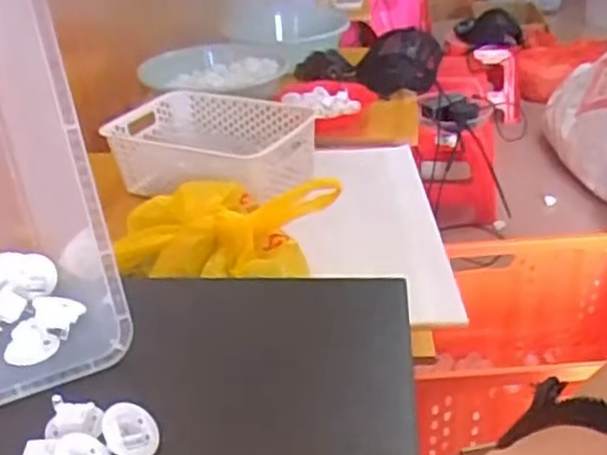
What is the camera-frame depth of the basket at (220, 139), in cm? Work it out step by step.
Opposite edges: (99, 132), (314, 141)
True size parallel to the image plane ≈ 34.7 cm
Size in pixels = sqrt((314 - 99)^2 + (141 - 132)^2) = 215 px
Focal length ≈ 740 px
Depth = focal length * true size / size in pixels = 740 * 34.7 / 215 = 119.4 cm
